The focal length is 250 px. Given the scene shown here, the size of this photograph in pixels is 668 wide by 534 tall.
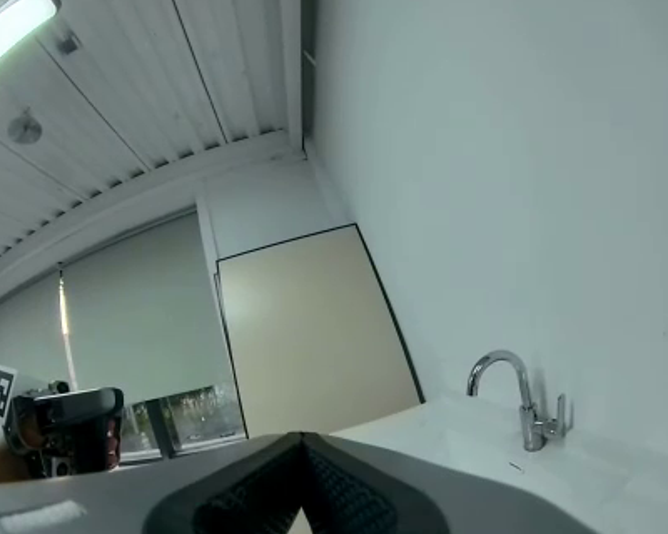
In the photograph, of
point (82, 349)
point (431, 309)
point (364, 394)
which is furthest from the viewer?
point (82, 349)

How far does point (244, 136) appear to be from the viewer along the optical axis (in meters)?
2.034

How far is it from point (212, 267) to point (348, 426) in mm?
1476

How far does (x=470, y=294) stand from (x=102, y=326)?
2761 mm

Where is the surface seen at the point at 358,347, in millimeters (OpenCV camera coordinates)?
(129, 412, 1245)

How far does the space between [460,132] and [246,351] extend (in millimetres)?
1268

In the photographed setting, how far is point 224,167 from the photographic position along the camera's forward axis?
6.638 feet

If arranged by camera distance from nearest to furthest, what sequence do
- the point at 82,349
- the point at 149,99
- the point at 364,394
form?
the point at 364,394 < the point at 149,99 < the point at 82,349

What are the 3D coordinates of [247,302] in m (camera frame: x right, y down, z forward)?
(-0.478, 0.192, 1.339)

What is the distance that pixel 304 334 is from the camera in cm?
126.8

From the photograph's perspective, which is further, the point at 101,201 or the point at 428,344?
the point at 101,201

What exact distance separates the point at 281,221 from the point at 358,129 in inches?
38.35

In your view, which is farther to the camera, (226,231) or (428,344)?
(226,231)

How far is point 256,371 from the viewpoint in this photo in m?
1.172

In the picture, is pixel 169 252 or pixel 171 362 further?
pixel 169 252

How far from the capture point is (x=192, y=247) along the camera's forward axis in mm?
2036

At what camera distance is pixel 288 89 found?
4.974ft

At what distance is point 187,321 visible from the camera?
1.849m

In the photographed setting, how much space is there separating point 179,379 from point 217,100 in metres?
2.186

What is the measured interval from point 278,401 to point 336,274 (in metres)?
0.755

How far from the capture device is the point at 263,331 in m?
1.269

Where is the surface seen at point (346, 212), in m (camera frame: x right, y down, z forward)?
(0.087, -0.374, 1.750)

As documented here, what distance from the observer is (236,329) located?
4.161ft
